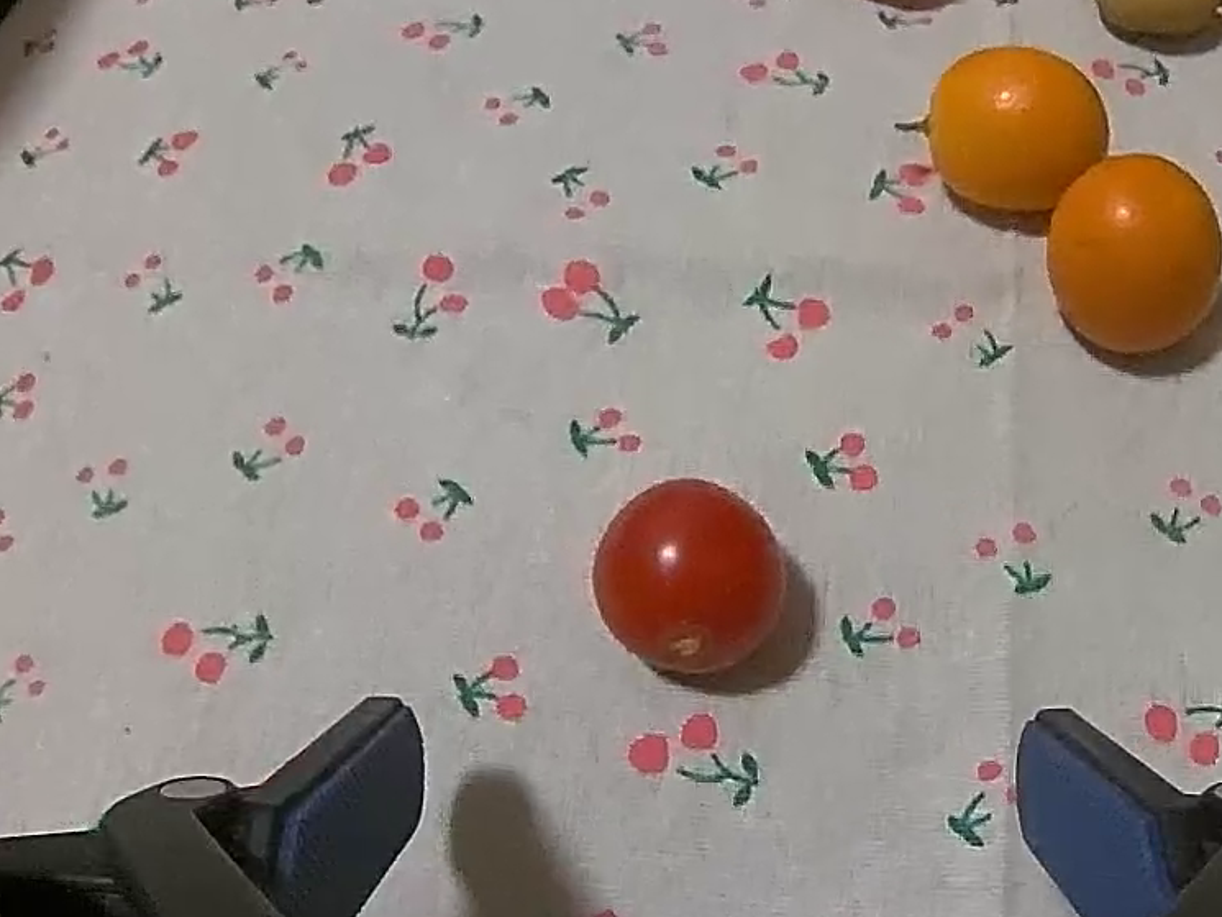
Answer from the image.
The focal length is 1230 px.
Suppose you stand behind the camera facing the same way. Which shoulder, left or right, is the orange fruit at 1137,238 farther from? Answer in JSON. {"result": "left"}
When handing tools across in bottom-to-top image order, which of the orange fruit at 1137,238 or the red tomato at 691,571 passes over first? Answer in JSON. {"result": "the red tomato"}
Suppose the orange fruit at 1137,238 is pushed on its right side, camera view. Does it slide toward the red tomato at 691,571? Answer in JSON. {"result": "yes"}
